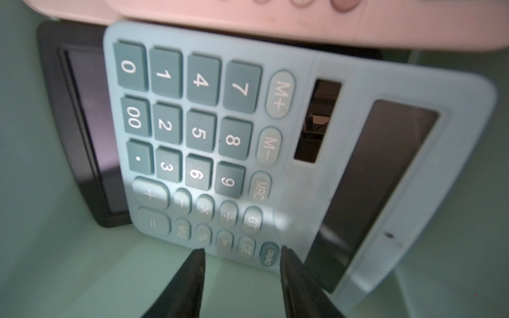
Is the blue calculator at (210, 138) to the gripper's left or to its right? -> Left
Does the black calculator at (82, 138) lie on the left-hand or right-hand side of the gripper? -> Left
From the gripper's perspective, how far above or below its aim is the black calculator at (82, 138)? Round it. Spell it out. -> Five centimetres up
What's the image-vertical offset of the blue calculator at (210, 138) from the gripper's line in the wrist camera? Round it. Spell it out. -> Six centimetres up
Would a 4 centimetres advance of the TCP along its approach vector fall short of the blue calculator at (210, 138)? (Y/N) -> N
